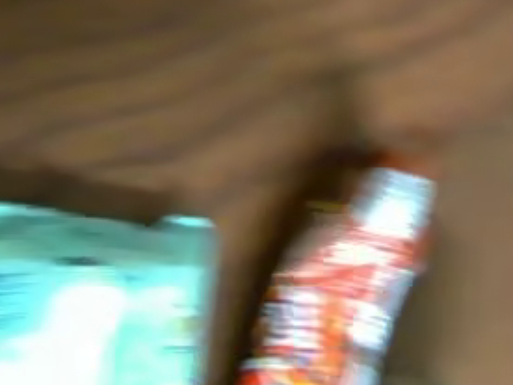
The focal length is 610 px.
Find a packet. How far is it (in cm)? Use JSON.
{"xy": [305, 382], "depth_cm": 18.8}
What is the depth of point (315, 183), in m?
0.22
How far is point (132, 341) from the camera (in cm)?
15.7
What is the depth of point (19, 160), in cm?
16.5
